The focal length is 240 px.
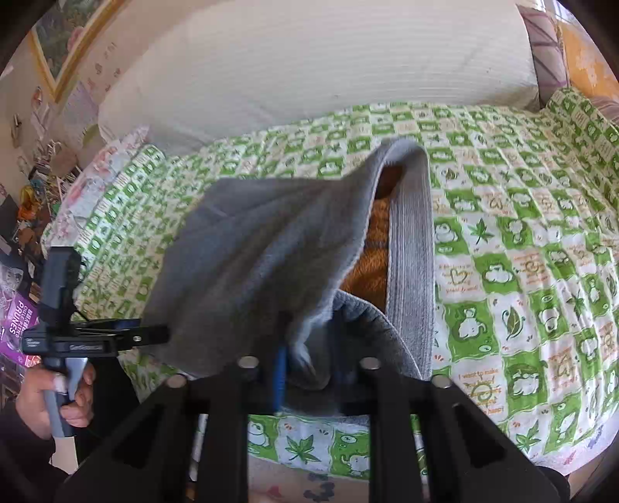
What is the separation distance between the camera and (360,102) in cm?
45.0

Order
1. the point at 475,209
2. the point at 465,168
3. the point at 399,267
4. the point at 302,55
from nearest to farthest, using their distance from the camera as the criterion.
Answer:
1. the point at 399,267
2. the point at 475,209
3. the point at 465,168
4. the point at 302,55

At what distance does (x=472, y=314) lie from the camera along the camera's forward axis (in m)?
0.13

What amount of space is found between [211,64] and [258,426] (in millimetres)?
680

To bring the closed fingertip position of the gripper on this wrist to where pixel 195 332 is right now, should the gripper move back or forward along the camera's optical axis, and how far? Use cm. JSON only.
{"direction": "forward", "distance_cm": 4.2}

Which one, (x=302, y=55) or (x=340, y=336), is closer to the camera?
(x=340, y=336)

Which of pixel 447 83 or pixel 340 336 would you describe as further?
pixel 447 83

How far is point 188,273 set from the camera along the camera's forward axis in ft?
0.66

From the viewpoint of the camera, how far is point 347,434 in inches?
4.60

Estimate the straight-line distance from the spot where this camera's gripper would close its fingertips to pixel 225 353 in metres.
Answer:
0.07

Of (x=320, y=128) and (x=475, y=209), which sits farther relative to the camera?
(x=320, y=128)

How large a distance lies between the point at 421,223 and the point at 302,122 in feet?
1.36

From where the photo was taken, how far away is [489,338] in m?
0.12

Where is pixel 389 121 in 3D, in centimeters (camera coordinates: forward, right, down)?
(34.3, 14.0, -22.8)

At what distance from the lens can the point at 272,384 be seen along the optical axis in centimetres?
7.0

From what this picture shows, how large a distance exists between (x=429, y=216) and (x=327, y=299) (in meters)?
0.09

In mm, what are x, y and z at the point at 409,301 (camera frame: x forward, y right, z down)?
(122, 57, 26)

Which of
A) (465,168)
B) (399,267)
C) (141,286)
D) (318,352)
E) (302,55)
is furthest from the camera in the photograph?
(302,55)

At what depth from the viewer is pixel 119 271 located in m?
0.37

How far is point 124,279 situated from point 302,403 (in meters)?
0.42

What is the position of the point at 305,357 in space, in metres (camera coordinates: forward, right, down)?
(0.098, -0.001, 0.045)

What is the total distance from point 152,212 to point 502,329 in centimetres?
60.2

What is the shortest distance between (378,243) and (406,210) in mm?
30

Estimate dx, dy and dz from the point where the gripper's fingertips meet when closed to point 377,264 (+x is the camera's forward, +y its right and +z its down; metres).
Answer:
(0.007, 0.040, -0.031)

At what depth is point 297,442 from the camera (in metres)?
0.12

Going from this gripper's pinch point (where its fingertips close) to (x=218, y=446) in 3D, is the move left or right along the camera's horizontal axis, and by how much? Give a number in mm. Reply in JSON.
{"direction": "left", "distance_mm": 23}

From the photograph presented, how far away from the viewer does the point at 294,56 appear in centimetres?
39.0
